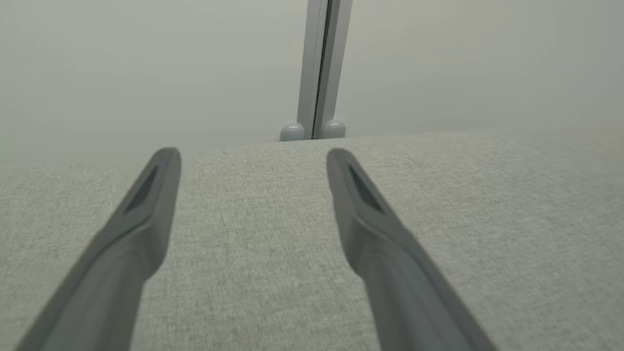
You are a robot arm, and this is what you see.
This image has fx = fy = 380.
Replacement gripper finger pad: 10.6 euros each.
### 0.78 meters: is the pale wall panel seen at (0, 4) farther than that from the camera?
No

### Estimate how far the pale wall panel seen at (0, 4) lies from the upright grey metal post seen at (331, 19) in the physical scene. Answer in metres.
0.428

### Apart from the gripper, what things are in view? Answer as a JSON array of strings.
["light grey textured surface", "pale wall panels", "upright grey metal strips", "rounded grey pieces at the base of the strips"]

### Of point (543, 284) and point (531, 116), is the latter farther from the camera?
Yes

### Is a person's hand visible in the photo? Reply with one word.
No

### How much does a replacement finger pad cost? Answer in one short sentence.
A replacement finger pad costs 10.6 euros.

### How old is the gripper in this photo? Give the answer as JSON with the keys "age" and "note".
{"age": null, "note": "The photo can't show how old the gripper is."}

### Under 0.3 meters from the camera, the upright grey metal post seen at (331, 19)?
No

